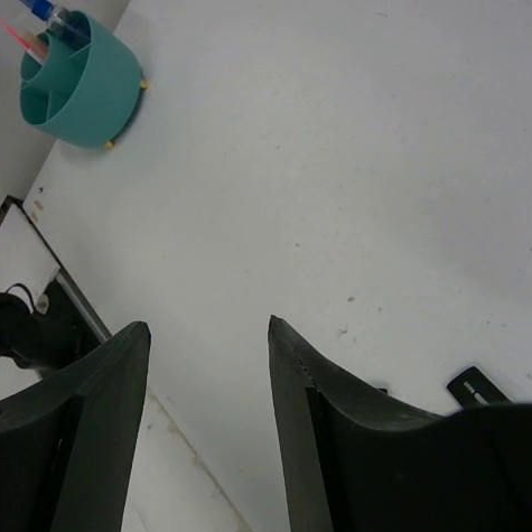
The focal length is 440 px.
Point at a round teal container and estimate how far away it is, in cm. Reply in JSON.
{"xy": [78, 98], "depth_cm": 49.5}
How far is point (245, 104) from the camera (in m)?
0.463
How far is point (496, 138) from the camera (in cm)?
31.6
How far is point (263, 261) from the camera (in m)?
0.415
